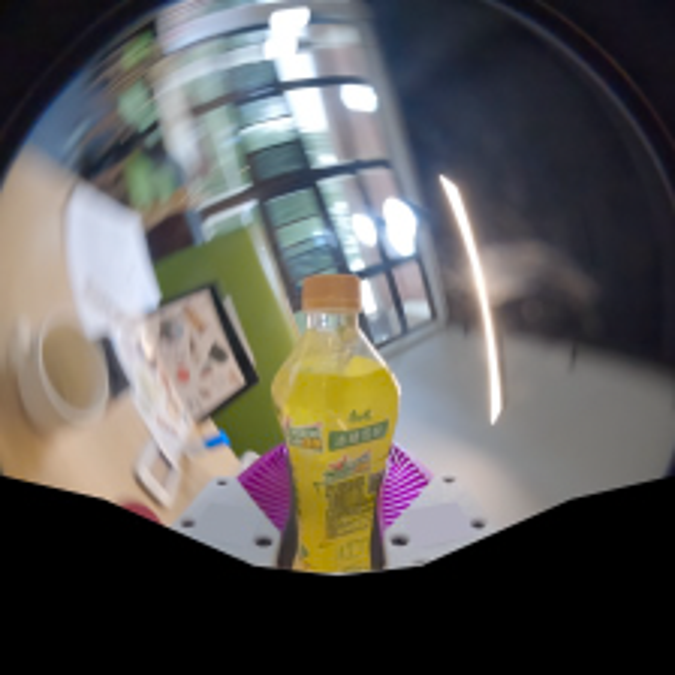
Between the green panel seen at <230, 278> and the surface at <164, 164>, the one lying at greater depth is the surface at <164, 164>.
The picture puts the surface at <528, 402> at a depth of 1.2 m.
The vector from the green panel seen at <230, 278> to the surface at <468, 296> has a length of 2.3 m.
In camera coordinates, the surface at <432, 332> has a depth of 2.8 m.
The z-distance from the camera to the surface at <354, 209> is 2.6 m.
